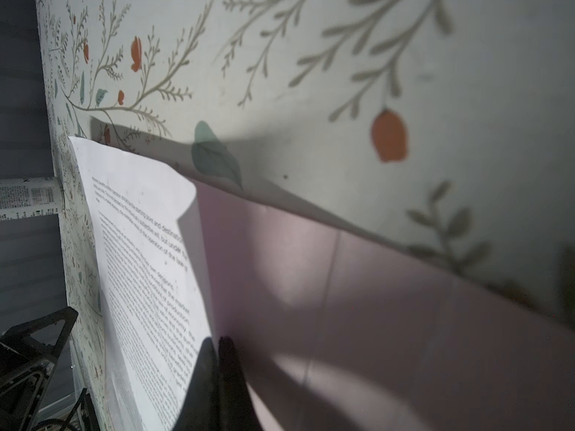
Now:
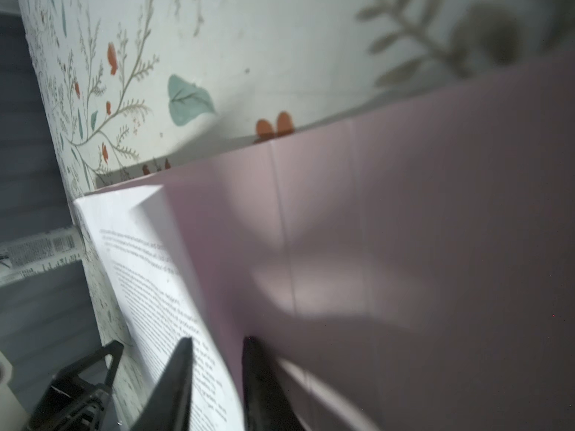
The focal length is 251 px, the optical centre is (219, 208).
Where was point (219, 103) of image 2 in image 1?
[247, 181]
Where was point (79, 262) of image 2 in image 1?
[56, 216]
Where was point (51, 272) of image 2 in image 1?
[24, 220]
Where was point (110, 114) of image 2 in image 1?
[122, 105]
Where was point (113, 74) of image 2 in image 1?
[133, 70]
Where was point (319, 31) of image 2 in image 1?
[368, 197]
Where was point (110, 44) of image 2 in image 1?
[137, 39]
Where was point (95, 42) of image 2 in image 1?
[119, 24]
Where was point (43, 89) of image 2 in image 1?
[43, 22]
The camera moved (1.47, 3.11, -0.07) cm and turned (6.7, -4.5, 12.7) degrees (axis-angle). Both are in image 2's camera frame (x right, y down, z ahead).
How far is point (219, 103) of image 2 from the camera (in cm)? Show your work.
Same point in image 1: (247, 181)
Lens distortion: small, but non-square pixels can throw off triangulation
Depth by eye ≈ 8.2 cm
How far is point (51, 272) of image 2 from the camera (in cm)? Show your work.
Same point in image 1: (24, 220)
Lens distortion: small
Corrected for the turn = (24, 220) rotated by (-6.7, 4.5, -12.7) degrees = (60, 287)
Disparity in y = 287 − 272 = 15 px
Pixels from centre = 287 − 208 = 79 px
Depth = (focal length × move down − pixels from centre × move ahead) ÷ disparity = (251 × 3.11 − 79 × (-0.07)) ÷ 15 = (780.61 − (-5.53)) ÷ 15 = 786.14 ÷ 15 = 52.4 cm
